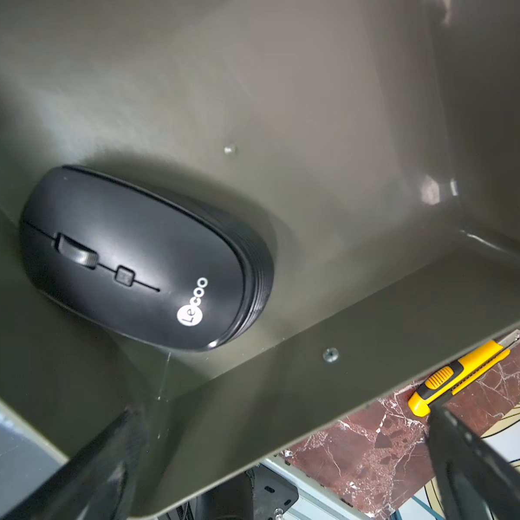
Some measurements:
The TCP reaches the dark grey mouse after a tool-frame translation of 53 mm to the left, 39 mm up and 32 mm forward.
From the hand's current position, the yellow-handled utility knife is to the right.
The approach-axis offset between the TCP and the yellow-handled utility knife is 199 mm.
